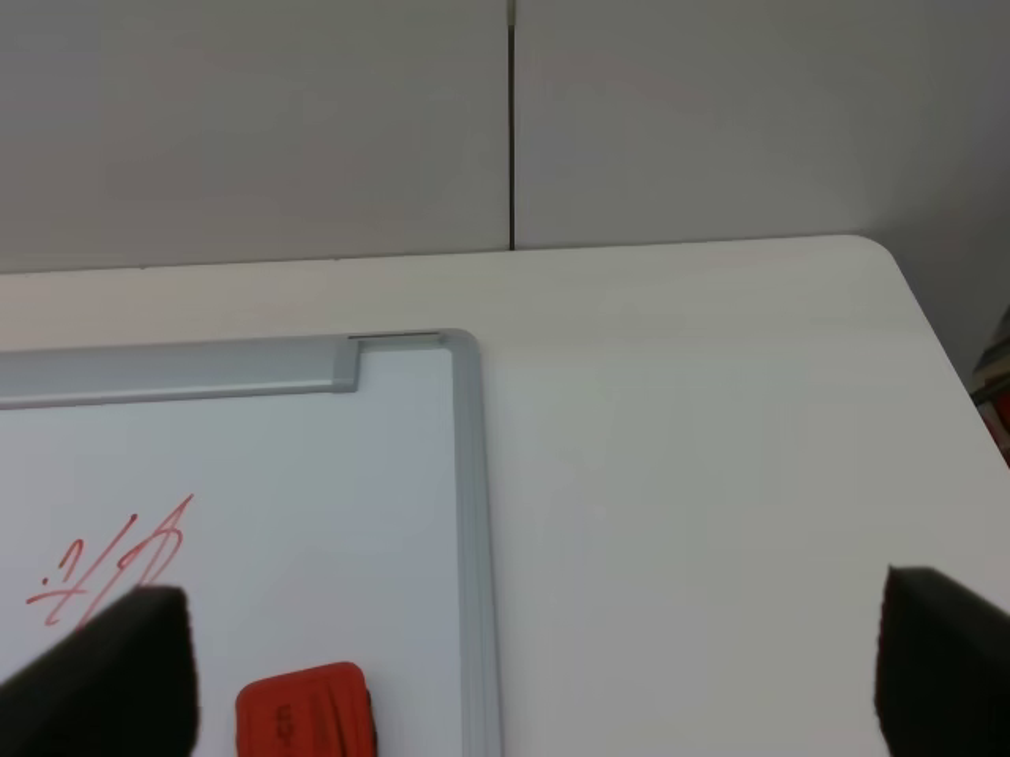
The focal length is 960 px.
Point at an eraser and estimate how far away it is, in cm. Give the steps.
Pixel: (306, 713)
Edge pixels: (237, 709), (370, 709)
Span in the image = 370 - 237 = 133 px
Real span ~ 5.4 cm
Distance from the camera = focal length * real span / span in the image = 960 * 5.4 / 133 = 39.0 cm
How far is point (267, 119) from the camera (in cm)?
56.0
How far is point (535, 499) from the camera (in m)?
0.513
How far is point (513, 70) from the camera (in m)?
0.548
